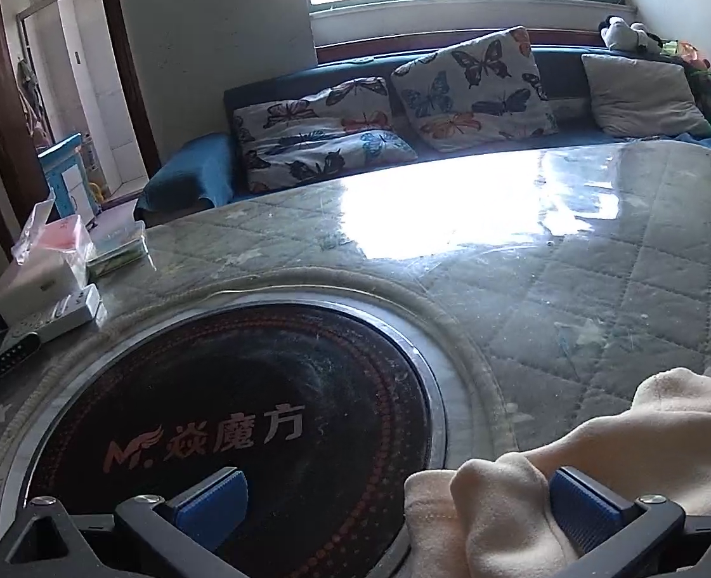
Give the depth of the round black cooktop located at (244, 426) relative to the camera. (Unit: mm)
I'd say 218 millimeters.
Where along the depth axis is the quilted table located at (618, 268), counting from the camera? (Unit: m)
Depth: 0.271 meters.
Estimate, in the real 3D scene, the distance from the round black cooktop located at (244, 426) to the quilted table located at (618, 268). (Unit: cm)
Straight line: 24.3 centimeters.
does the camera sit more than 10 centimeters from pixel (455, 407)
yes
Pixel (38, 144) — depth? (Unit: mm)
Looks like 2958 millimeters.
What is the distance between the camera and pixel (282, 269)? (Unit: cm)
The depth is 34.3 centimeters.
